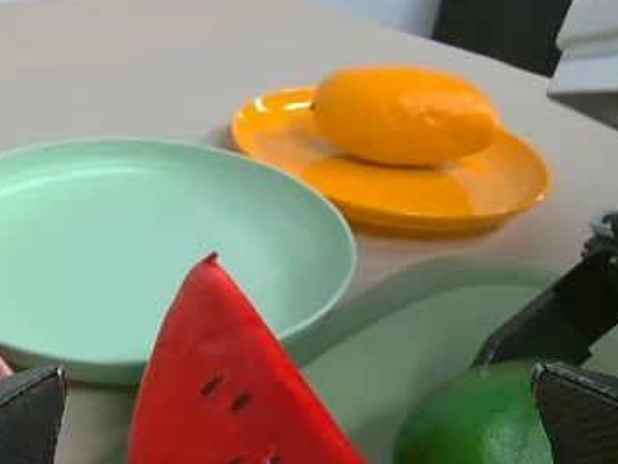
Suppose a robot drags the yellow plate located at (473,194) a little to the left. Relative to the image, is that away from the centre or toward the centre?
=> toward the centre
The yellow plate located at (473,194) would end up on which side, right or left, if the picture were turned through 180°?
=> left
